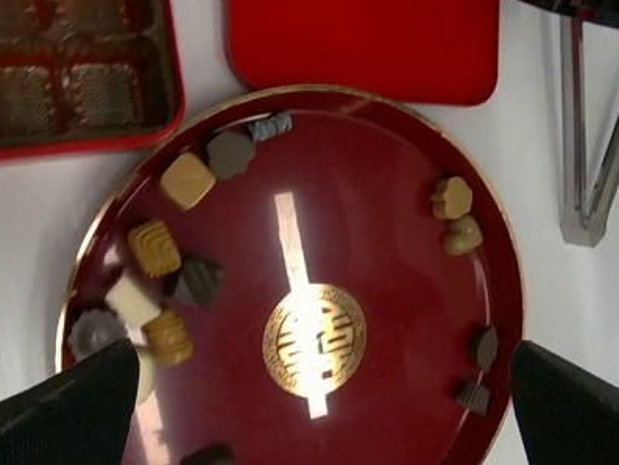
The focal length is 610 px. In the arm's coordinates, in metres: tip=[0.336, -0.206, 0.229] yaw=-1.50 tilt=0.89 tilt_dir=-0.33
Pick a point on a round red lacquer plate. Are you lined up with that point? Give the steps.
Round red lacquer plate: at (382, 278)
Spot straight below the gripper: (162, 286)
Offset right in the image: about 0.143 m
Offset up in the image: about -0.001 m
Image right, in the arm's axes = (cos(yaw), sin(yaw)) = (cos(-1.50), sin(-1.50)) = (0.071, -0.997)
Image up, in the arm's axes = (-sin(yaw), cos(yaw)) = (0.997, 0.071)
Move = offset right * image right + offset up * image up = 0.143 * (0.071, -0.997) + (-0.001) * (0.997, 0.071) = (0.009, -0.143) m
New position = tip + move = (0.336, -0.206) + (0.009, -0.143) = (0.345, -0.349) m
Distance to move = sqrt(0.009^2 + (-0.143)^2) = 0.143 m
Lined up (within 0.02 m)? 0.143 >= 0.02, so no
